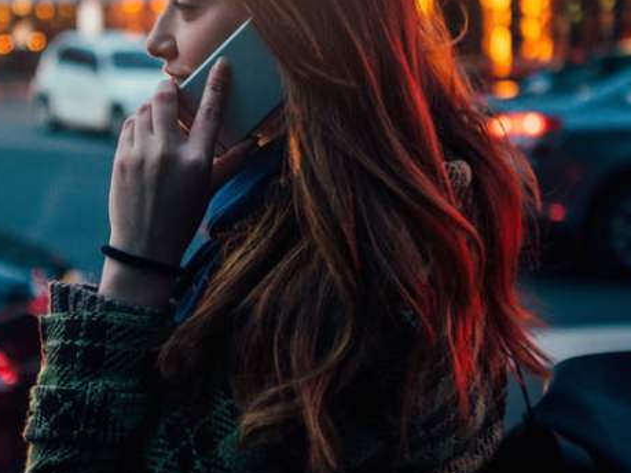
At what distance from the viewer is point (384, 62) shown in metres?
1.28

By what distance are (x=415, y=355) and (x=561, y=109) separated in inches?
284

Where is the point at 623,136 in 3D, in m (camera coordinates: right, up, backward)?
(2.04, 0.66, -8.19)

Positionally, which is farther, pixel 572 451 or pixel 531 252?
pixel 531 252

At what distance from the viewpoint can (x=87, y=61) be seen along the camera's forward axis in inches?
810

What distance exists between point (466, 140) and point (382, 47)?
0.23 m

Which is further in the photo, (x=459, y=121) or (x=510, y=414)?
(x=510, y=414)

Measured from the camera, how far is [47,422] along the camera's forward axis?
1276mm

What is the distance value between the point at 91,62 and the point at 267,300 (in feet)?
65.1

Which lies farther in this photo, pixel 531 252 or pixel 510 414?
pixel 510 414

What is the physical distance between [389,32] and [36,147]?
1754cm

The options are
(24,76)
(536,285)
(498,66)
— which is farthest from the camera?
(24,76)

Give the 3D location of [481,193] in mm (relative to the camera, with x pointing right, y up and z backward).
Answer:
(195, 52, -1447)

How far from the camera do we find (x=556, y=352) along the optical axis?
624 centimetres

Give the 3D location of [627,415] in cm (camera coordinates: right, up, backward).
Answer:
(36, -21, -147)

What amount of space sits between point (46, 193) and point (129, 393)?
464 inches

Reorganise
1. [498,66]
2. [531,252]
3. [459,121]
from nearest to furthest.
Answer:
[459,121], [531,252], [498,66]

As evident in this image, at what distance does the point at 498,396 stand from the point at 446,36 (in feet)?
1.56

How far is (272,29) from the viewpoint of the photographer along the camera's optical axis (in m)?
1.25

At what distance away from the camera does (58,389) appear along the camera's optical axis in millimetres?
1277

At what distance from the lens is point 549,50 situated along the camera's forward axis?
28.7 m

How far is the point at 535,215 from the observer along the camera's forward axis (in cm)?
186

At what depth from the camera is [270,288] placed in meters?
1.22
